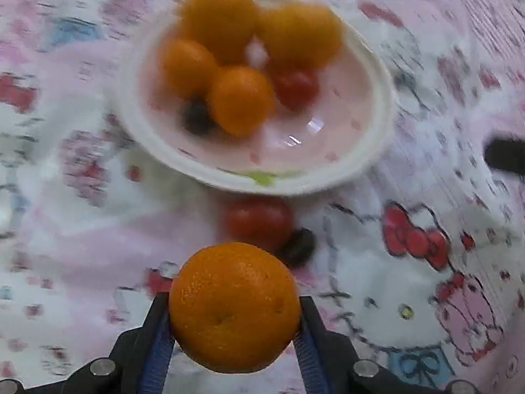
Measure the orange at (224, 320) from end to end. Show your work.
Real size: about 4.2 cm
Edges: (197, 362), (269, 254)
Size in pixels = sqrt((269 - 197)^2 + (362 - 254)^2) = 130 px
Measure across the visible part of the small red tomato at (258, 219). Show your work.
Real size: about 4.0 cm
Edges: (225, 208), (292, 231)
Size in pixels = sqrt((292 - 225)^2 + (231 - 208)^2) = 71 px
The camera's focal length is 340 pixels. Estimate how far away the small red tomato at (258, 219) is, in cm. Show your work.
Depth = focal length * real size / size in pixels = 340 * 4.0 / 71 = 19.2 cm
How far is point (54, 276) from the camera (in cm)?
17.6
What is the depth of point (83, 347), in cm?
16.4
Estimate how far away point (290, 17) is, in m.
0.20
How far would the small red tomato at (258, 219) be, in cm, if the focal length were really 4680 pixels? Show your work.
Depth = focal length * real size / size in pixels = 4680 * 4.0 / 71 = 263.7 cm
